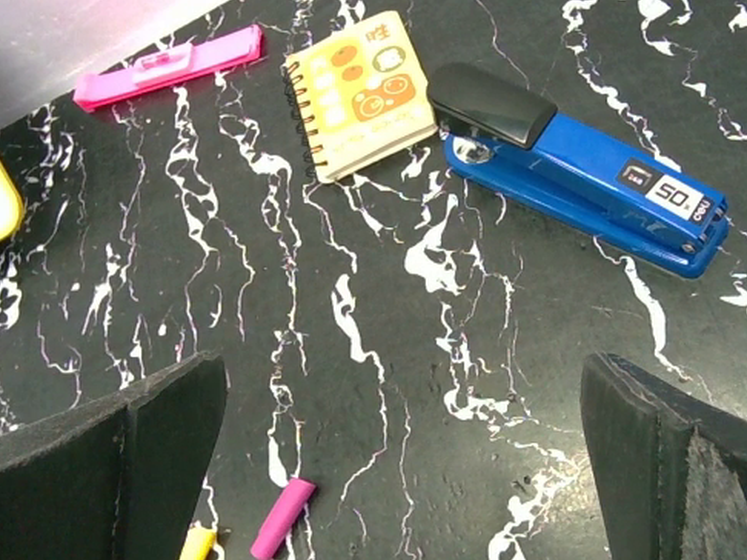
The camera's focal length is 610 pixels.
Operator: Where, left or right, would the stapler at (511,142) be in a left-right mirrored copy of the picture?
Robot: Left
Operator: If you sort the notebook at (357,82) and the stapler at (511,142) by x ascending, which is at index 0, the notebook at (357,82) or the stapler at (511,142)?
Robot: The notebook
